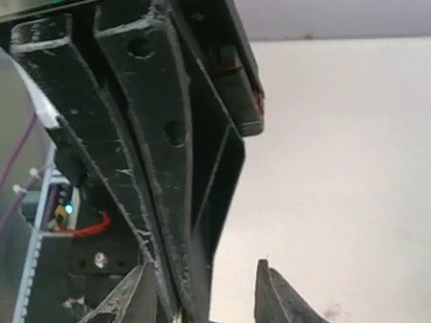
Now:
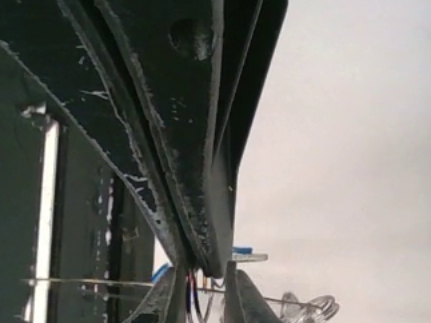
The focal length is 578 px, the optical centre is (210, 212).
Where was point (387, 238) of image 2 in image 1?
out of view
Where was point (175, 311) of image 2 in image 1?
on the gripper
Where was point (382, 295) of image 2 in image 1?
out of view
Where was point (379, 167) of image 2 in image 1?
out of view
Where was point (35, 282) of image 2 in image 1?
out of view
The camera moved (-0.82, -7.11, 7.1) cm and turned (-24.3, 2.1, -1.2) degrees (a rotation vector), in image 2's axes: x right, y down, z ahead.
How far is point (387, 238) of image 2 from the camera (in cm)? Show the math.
Match in image 1: out of view, so can't triangulate
Depth ≈ 46.5 cm
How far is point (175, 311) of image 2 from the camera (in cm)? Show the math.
Match in image 1: it moves with the camera, so can't triangulate
Depth ≈ 11.1 cm
